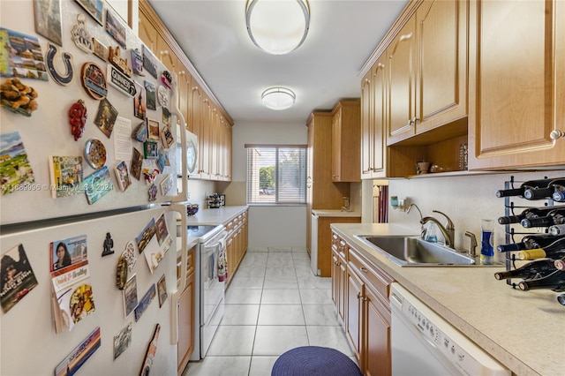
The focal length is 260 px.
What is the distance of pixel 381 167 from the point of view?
2.24 m

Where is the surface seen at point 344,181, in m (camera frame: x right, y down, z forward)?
(0.91, -0.10, 3.86)

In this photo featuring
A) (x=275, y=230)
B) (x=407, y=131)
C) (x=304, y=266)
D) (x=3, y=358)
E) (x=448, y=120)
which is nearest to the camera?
(x=3, y=358)

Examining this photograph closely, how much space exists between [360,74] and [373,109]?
0.59 m

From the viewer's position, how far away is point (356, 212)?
3.81 metres

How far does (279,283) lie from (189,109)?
7.93ft

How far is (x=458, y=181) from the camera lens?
171 cm

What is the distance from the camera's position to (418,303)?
1011mm

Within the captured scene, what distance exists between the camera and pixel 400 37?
190cm

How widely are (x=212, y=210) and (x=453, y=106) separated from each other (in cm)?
345

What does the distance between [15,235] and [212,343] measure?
6.94 feet

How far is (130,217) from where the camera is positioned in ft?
2.54

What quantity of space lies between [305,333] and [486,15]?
2458mm

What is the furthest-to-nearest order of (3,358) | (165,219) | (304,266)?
1. (304,266)
2. (165,219)
3. (3,358)

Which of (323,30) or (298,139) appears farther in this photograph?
(298,139)

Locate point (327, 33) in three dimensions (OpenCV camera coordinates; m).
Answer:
(0.36, -1.25, 2.13)

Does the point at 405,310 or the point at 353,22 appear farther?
the point at 353,22

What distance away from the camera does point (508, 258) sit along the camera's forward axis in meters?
1.05

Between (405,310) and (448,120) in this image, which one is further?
(448,120)

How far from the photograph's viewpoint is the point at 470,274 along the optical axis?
3.85 ft

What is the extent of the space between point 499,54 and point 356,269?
1420 millimetres

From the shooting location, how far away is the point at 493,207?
144cm

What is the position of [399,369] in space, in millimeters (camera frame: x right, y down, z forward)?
(480, 745, 1077)
